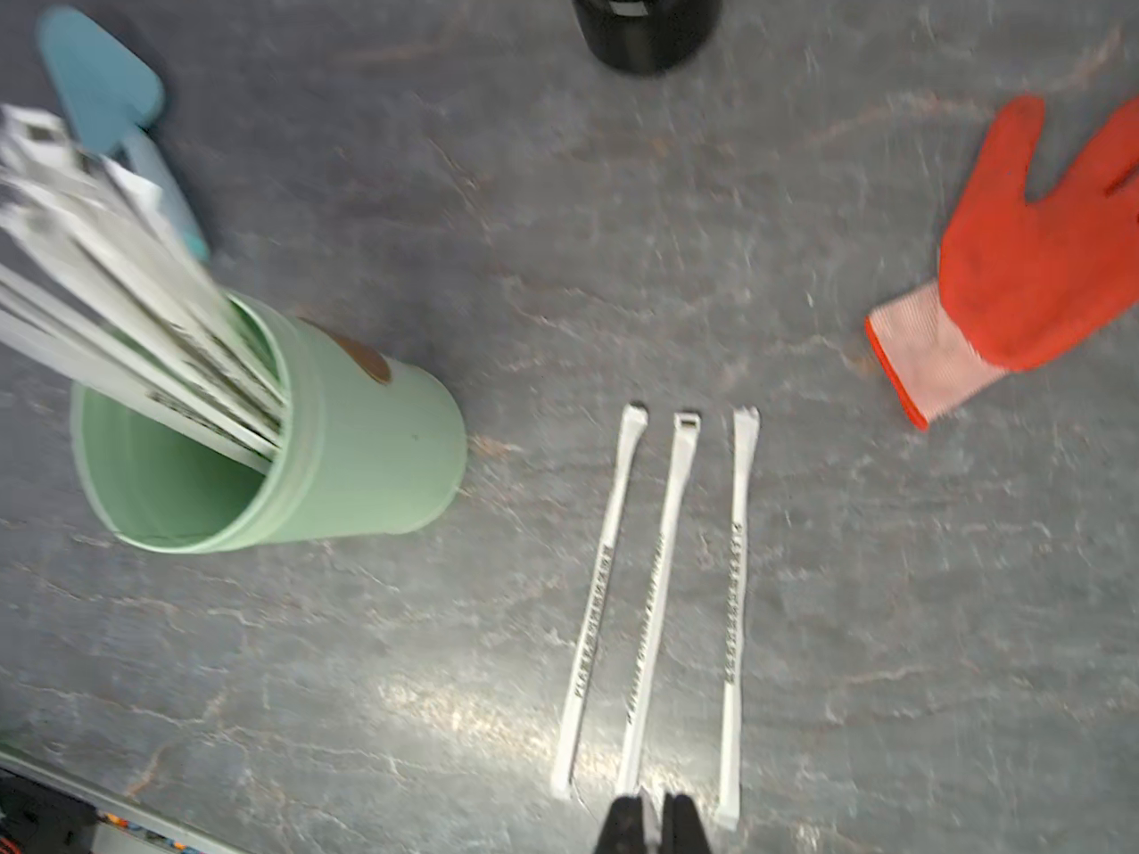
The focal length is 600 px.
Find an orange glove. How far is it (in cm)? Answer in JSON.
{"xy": [1052, 266], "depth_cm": 33.2}
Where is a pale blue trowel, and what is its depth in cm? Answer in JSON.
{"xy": [107, 84], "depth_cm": 42.6}
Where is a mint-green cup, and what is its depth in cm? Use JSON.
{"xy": [368, 463], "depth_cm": 29.5}
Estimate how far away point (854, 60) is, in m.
0.362
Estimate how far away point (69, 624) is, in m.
0.437
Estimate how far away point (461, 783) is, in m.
0.390
